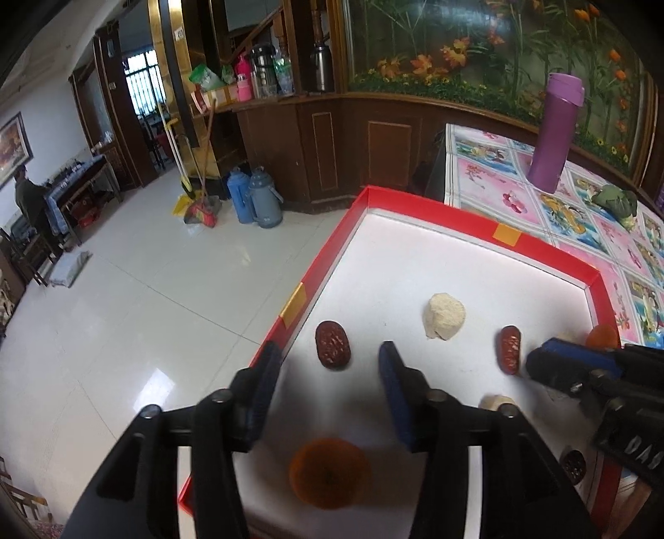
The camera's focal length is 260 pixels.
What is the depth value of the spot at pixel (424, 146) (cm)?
107.0 centimeters

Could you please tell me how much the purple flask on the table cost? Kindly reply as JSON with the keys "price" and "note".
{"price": null, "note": "I'm sorry, but the price can't be told from the photo."}

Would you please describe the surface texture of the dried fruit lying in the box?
Wrinkled and slightly glossy.

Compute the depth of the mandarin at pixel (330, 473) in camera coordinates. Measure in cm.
7.6 centimeters

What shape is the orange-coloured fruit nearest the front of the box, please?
Round, roughly a ball.

